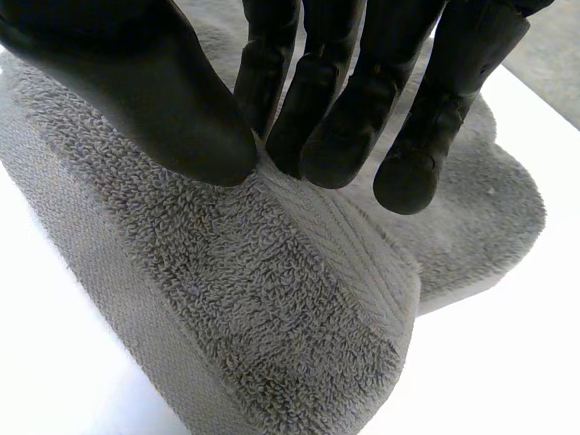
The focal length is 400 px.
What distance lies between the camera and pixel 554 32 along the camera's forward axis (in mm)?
642

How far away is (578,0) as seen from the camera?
61.3cm

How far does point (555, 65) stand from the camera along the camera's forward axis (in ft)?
2.110

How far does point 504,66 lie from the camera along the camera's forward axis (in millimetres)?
708

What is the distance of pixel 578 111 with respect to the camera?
620 mm
